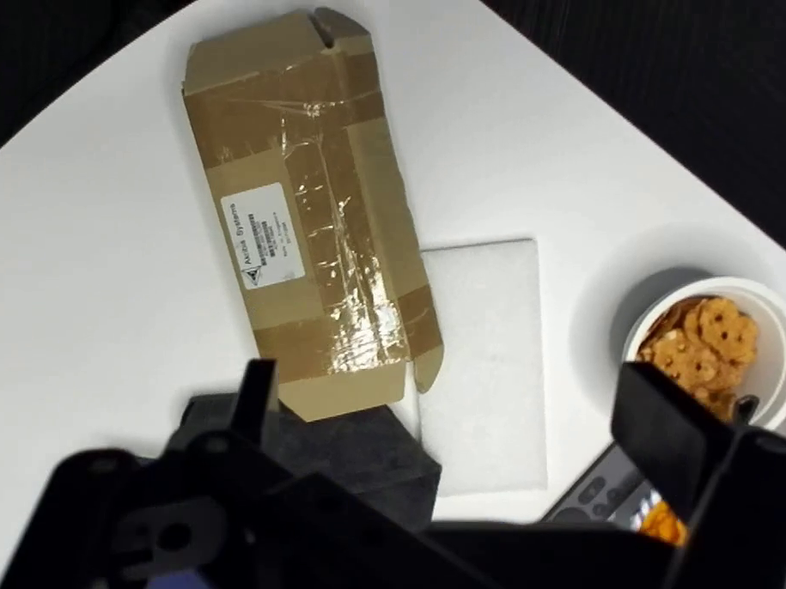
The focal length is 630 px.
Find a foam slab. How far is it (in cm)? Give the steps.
Pixel: (482, 406)
Edge pixels: (475, 246), (485, 492)
Apparent size = √((485 − 475)² + (492 − 246)²) = 246 px
Actual size ≈ 23.0 cm
Distance = focal length × actual size / apparent size = 630 × 23.0 / 246 = 58.9 cm
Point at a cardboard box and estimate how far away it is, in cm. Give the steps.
Pixel: (280, 84)
Edge pixels: (225, 235), (403, 193)
Apparent size = √((403 − 225)² + (235 − 193)²) = 183 px
Actual size ≈ 14.5 cm
Distance = focal length × actual size / apparent size = 630 × 14.5 / 183 = 49.9 cm
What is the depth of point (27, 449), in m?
0.58
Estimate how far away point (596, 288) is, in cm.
56.4
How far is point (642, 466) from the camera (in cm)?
14.8
